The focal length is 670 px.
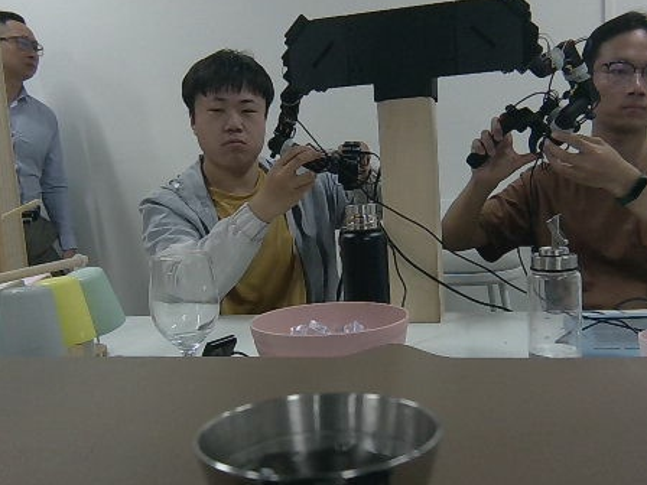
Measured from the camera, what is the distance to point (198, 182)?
59.94 inches

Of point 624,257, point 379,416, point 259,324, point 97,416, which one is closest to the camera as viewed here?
point 379,416

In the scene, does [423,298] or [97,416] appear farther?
[423,298]

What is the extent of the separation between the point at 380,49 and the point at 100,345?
0.67 m

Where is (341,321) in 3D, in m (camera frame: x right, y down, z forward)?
(0.024, 0.104, 0.885)

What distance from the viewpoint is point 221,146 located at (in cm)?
144.3

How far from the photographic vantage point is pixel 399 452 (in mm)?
216

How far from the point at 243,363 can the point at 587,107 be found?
0.82 meters

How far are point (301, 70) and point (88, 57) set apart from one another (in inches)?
68.61

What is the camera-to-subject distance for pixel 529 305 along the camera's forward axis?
779mm

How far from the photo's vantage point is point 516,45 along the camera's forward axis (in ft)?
3.62

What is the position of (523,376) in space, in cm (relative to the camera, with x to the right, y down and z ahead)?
(15.5, 10.4, 51.7)

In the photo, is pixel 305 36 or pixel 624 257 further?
pixel 624 257

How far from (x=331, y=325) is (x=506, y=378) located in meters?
0.39

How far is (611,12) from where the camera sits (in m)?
2.24

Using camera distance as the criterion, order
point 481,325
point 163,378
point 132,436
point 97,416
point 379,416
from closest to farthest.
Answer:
point 379,416 → point 132,436 → point 97,416 → point 163,378 → point 481,325

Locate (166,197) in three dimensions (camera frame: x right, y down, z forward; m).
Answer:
(-0.347, -0.101, 1.496)

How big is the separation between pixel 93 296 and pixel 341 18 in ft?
2.06

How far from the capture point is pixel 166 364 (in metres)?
0.62

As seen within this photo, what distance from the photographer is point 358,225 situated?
38.88 inches

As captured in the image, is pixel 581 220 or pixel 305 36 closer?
pixel 305 36

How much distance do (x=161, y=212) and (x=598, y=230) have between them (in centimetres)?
95.9

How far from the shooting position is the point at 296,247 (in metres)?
1.56
